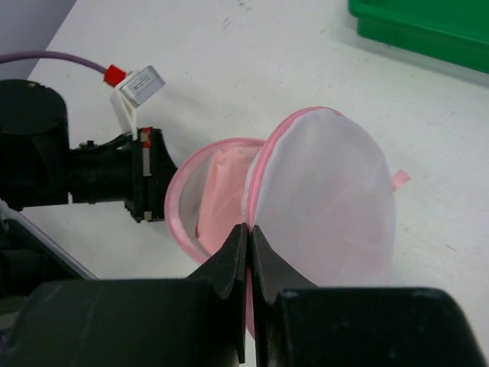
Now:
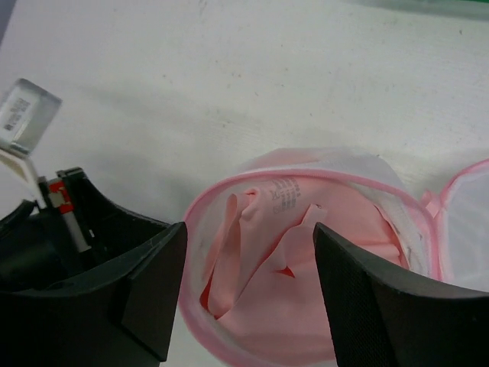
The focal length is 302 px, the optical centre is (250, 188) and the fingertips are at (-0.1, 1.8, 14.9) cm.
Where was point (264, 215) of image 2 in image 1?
[231, 162]
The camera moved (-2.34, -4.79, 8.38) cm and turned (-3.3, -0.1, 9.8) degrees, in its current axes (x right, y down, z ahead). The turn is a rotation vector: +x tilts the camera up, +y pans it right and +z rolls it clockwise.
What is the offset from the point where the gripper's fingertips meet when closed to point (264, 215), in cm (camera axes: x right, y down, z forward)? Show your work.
In image 1: (231, 162)
Lens distortion: small
With the camera's turn undone = (231, 162) rotated by (3.3, 0.1, -9.8) degrees = (226, 148)
Disparity in y = 148 - 215 = -67 px
Pixels from centre = 148 - 188 = -40 px
Depth = (focal length * move down - pixels from centre * move ahead) / disparity = (302 * (-4.79) - (-40) * 8.38) / (-67) = (-1446.58 - (-335.2)) / (-67) = -1111.38 / (-67) = 16.6 cm
Right of the camera = (x - centre x) * depth / focal length = (264 - 250) * 16.6 / 302 = 0.8 cm
Down from the camera = (y - centre y) * depth / focal length = (215 - 188) * 16.6 / 302 = 1.5 cm
Offset = (right, down, depth) - fingertips = (0.8, 1.5, 16.6) - (-0.1, 1.8, 14.9) = (0.9, -0.3, 1.7) cm
Between the fingers? maybe
